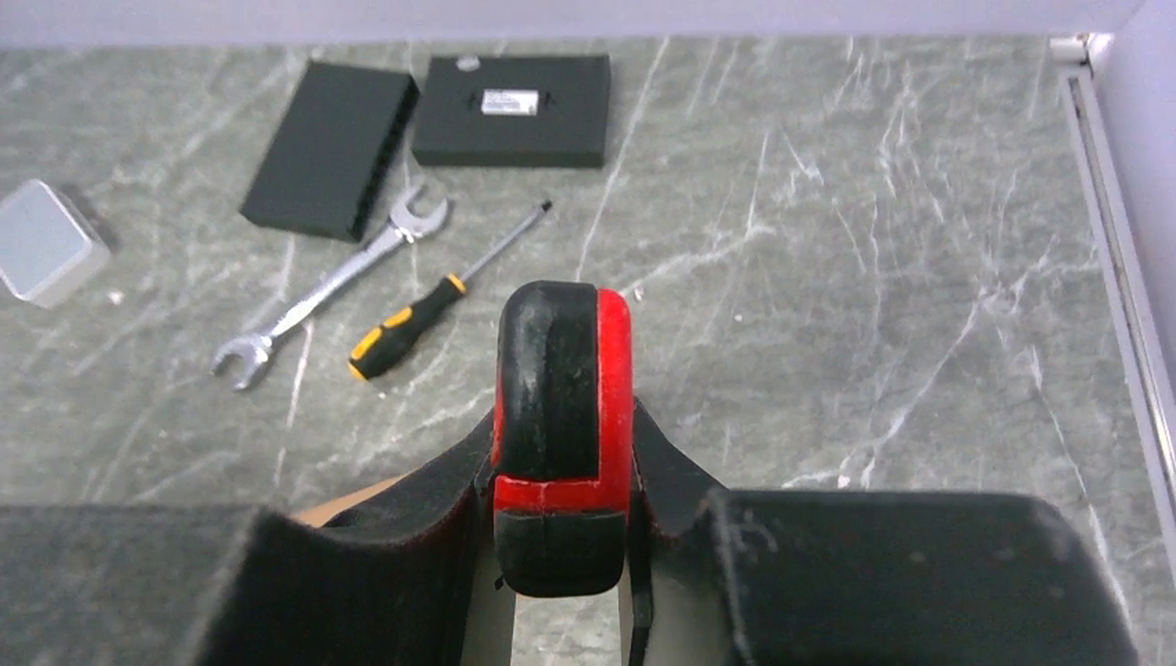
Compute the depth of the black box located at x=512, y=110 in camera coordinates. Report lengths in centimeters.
49.9 cm
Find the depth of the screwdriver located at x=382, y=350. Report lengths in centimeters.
43.5 cm
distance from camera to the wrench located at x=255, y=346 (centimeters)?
46.6 cm
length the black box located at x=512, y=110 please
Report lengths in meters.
0.158 m
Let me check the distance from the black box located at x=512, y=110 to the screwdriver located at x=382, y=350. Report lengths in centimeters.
22.4 cm
